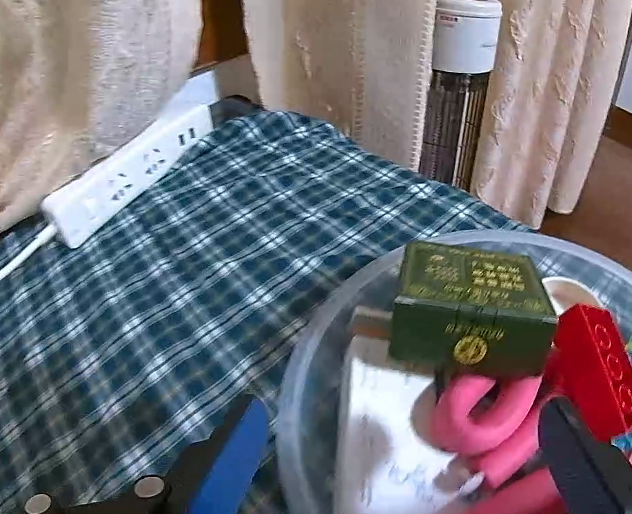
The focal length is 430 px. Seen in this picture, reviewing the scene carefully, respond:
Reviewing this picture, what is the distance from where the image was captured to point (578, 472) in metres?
0.07

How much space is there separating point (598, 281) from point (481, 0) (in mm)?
418

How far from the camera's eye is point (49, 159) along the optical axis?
1.058 ft

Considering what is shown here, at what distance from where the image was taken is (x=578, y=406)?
150 millimetres

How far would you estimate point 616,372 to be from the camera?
151mm

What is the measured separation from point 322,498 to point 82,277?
251mm

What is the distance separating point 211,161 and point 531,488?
366 mm

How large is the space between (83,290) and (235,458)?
0.25 metres

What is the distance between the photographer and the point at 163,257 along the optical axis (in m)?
0.30

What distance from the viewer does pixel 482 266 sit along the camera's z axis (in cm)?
18.1

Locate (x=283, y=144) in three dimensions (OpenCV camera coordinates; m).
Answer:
(-0.033, -0.107, 0.399)

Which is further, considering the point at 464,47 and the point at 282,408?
the point at 464,47

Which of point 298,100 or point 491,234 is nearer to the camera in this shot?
point 491,234

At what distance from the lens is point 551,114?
98.3cm

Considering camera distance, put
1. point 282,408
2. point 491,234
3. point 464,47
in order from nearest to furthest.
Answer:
point 282,408 < point 491,234 < point 464,47

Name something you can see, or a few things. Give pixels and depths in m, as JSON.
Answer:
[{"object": "plaid cloth", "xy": [54, 370], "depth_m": 0.234}, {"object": "power strip", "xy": [123, 177], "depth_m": 0.345}, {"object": "green box", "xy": [471, 312], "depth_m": 0.149}]

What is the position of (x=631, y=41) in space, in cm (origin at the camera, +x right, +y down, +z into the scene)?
(158.3, -120.9, 157.0)

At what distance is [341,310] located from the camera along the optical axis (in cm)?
20.5
